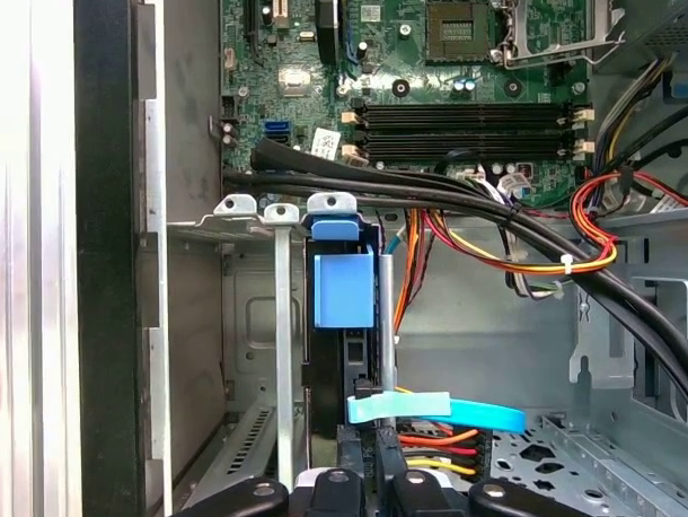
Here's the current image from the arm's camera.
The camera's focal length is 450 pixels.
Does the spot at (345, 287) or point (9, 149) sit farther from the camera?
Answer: point (9, 149)
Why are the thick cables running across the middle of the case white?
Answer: The thick cables running across the case are actually black, not white.
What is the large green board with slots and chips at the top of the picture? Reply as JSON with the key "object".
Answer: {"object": "computer motherboard"}
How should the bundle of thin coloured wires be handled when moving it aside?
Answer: Gently, without tugging the connectors
